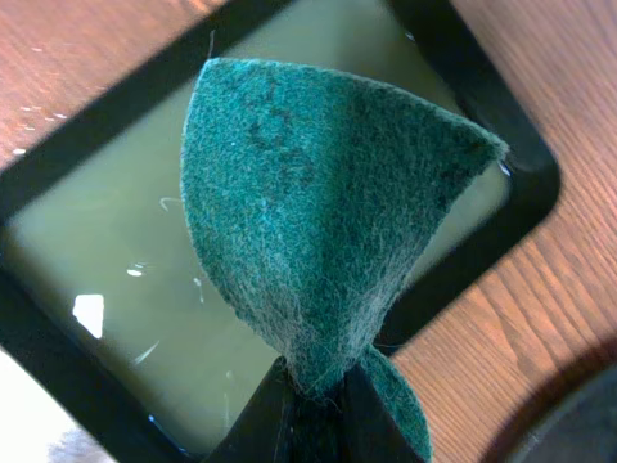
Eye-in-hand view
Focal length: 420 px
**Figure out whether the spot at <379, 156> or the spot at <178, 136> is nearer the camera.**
spot at <379, 156>

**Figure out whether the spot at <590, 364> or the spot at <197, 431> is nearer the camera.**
spot at <197, 431>

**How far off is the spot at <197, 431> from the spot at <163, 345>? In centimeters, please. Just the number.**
5.5

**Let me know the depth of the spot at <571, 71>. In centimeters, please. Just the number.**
26.3

